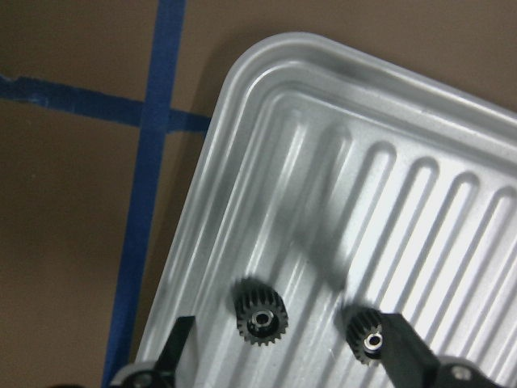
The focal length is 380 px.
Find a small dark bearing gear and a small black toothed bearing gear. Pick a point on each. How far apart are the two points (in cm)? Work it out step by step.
Small dark bearing gear: at (365, 327), depth ≈ 16.1 cm
Small black toothed bearing gear: at (261, 311), depth ≈ 15.7 cm
Difference across the image ≈ 4.5 cm
Depth difference = 16.1 - 15.7 = 0.4 cm
Distance = √(difference across the image² + depth difference²) = √(4.5² + 0.4²) = 4.5 cm
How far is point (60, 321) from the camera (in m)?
0.162
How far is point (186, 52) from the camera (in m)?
0.144
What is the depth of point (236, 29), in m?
0.144
